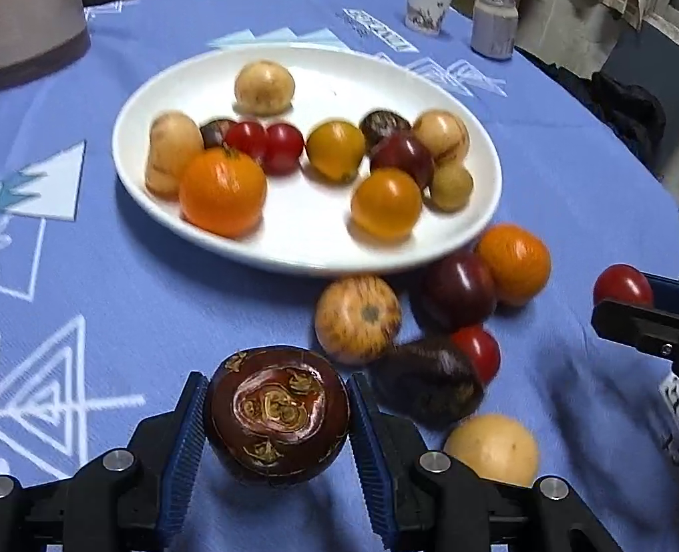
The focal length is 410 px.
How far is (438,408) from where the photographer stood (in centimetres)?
16.3

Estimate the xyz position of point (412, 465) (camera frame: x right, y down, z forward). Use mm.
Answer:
(17, 40, 81)

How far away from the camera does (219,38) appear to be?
0.41 meters

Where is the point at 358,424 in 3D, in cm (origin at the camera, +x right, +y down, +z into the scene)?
(0.6, 3.9, 10.3)

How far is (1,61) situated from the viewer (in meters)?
0.29

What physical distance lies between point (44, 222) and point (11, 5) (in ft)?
0.97

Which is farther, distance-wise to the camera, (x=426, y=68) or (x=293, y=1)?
(x=293, y=1)

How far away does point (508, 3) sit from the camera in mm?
446

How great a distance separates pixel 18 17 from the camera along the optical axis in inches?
10.58

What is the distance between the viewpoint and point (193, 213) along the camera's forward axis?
19.2 cm

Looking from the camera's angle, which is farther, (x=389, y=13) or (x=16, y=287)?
(x=389, y=13)

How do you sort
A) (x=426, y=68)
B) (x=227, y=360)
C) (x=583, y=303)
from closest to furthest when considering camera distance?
(x=227, y=360), (x=583, y=303), (x=426, y=68)

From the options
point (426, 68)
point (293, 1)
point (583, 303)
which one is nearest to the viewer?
point (583, 303)

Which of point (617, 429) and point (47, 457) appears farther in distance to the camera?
point (617, 429)

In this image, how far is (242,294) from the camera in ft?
0.67

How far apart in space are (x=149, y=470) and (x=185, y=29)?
0.51 m

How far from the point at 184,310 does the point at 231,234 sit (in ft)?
0.15

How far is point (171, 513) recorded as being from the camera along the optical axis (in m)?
0.07

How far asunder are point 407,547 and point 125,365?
0.499 feet

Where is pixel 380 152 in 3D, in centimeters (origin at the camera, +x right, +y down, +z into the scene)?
(2.6, -7.4, 23.8)

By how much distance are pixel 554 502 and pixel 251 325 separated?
157mm

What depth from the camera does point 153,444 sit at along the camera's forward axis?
8.1 cm

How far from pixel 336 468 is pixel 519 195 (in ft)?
0.81
